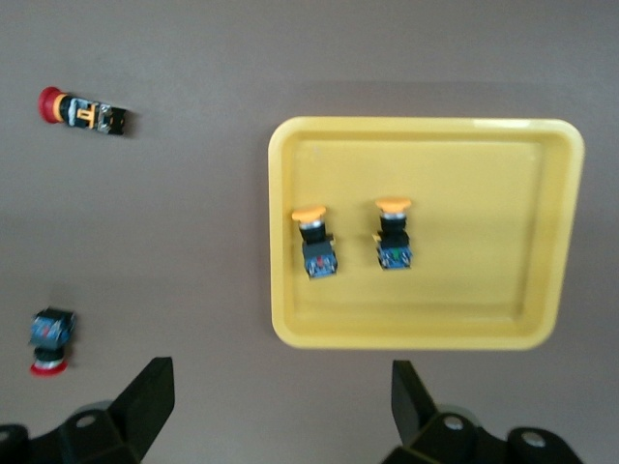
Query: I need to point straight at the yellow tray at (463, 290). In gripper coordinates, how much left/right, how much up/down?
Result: It's 20.0 cm to the right and 4.4 cm down.
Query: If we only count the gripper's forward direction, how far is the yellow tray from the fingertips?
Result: 28.9 cm ahead.
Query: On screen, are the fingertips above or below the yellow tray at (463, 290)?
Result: The fingertips appear below the yellow tray at (463, 290) in the 2D image.
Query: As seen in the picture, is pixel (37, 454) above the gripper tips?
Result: No.
